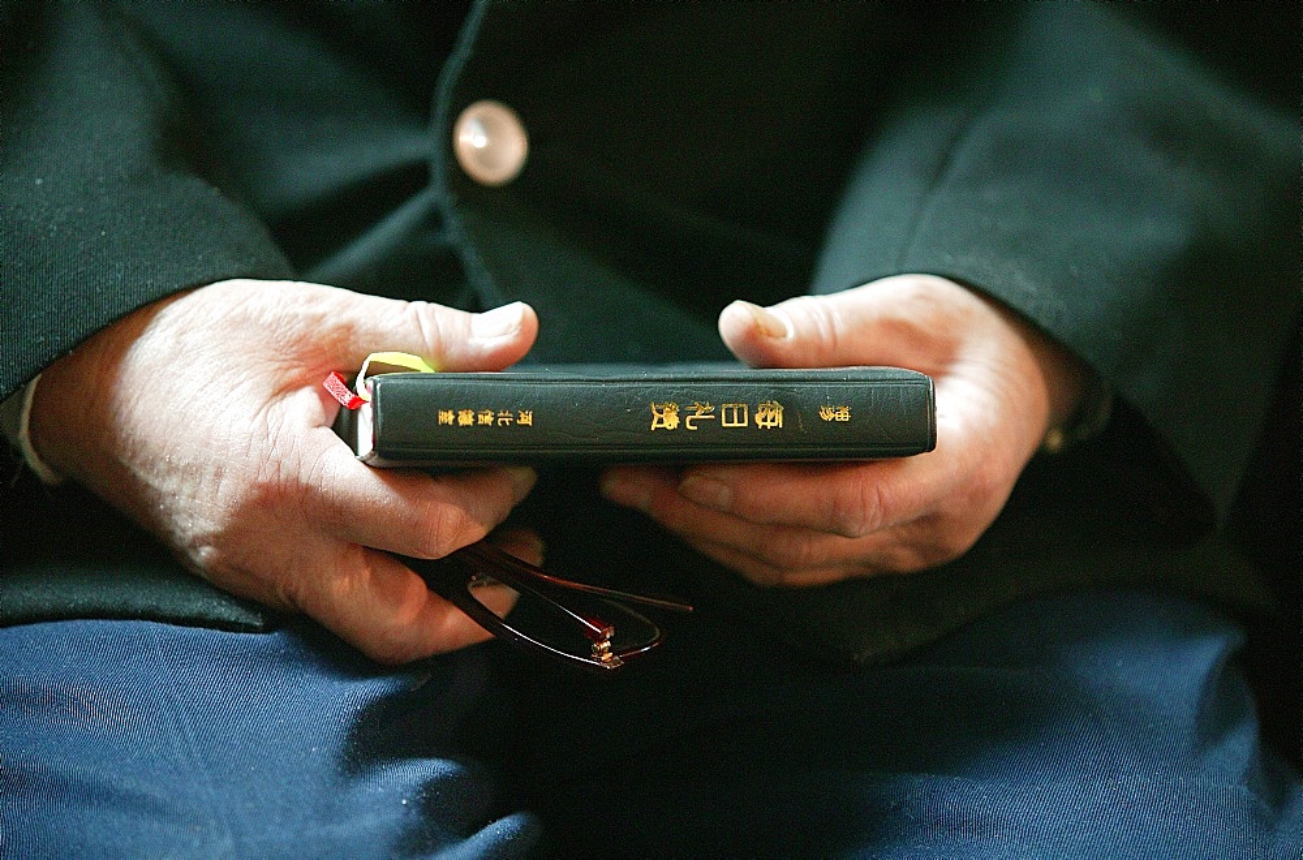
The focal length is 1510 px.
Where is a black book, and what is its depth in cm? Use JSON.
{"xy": [640, 417], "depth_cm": 44.9}
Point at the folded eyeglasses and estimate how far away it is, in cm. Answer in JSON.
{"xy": [546, 609], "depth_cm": 53.0}
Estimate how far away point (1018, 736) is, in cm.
52.8
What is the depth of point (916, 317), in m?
0.556
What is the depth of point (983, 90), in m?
0.642
